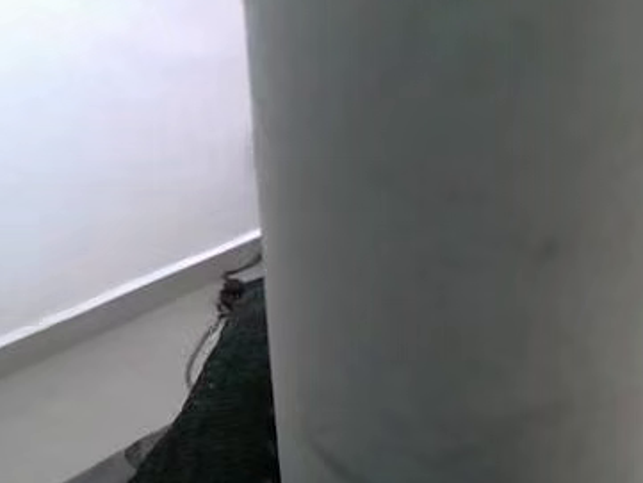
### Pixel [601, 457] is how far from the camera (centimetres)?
Around 5.2 cm

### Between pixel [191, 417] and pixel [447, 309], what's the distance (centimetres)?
Around 2.9 cm

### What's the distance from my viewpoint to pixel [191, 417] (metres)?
Around 0.068 m

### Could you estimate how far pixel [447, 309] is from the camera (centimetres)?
Around 5.3 cm

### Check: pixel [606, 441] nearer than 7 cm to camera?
Yes

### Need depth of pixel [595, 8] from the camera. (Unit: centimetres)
Around 4.5 cm

